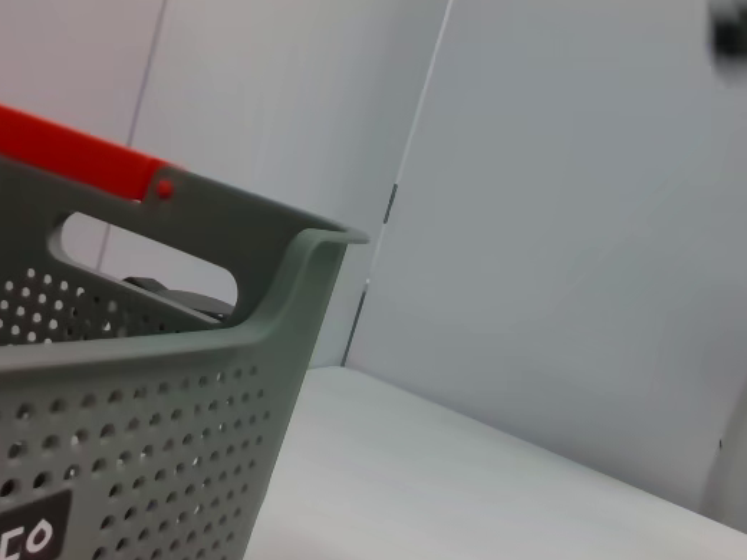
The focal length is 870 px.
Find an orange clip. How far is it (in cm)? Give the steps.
Location: (62, 152)
Edges: (56, 173), (72, 129)
Size in the image = √((72 - 56)² + (173 - 129)²) = 47 px
Physical size ≈ 2.4 cm
Depth = focal length × physical size / size in the image = 870 × 2.4 / 47 = 44.4 cm
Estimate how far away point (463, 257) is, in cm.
92.0
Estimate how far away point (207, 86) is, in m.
0.629
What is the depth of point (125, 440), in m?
0.255
